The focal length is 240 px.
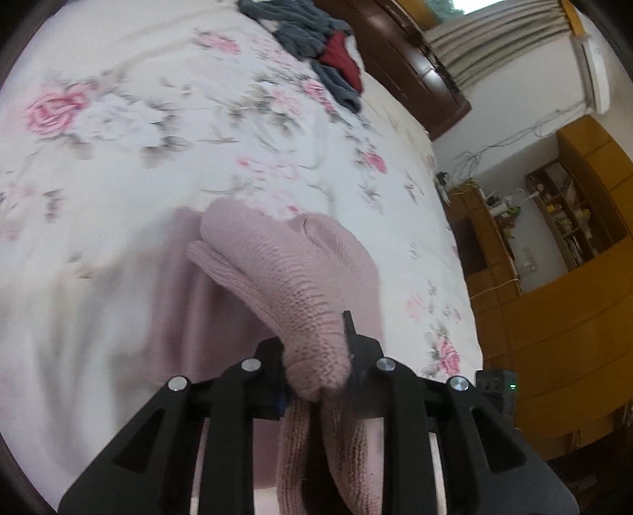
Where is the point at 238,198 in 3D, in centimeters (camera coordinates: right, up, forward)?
(-9.2, 7.2, 26.4)

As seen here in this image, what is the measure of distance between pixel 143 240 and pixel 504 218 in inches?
111.54

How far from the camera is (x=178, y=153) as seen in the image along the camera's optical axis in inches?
8.68

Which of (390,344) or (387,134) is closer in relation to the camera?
(390,344)

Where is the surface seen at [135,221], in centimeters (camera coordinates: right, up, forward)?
(-15.7, 3.4, 16.4)

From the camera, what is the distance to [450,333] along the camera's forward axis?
1.734 ft

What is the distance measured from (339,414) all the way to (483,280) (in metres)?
1.98

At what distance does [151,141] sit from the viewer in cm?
19.7

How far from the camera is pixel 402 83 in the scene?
115.0 centimetres

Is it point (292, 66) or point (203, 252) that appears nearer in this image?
point (203, 252)

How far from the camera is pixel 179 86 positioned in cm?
24.4

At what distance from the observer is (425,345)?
0.44m

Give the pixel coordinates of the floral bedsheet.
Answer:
[119, 130]

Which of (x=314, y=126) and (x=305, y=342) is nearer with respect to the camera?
(x=305, y=342)

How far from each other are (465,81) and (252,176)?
1.77 meters

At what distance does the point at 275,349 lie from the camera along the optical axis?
8.8 centimetres

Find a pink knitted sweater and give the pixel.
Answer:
(277, 273)

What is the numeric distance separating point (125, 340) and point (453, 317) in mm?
703

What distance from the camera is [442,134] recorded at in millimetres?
1440
